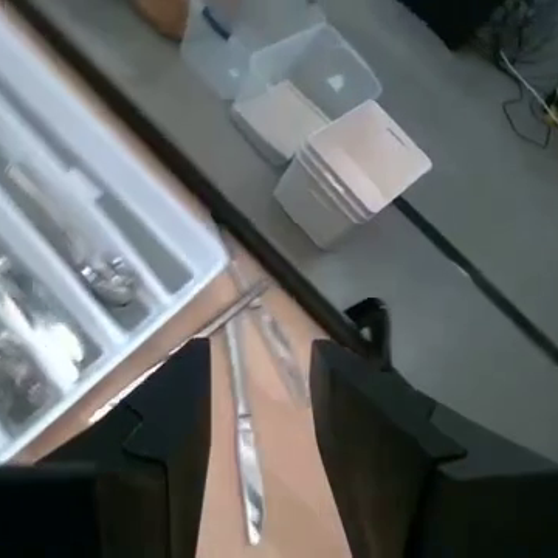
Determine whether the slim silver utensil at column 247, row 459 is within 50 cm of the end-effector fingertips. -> Yes
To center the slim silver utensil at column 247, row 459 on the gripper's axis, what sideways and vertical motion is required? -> Right 1.4 cm, down 26.2 cm
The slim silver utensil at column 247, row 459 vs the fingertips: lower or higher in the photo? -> Lower
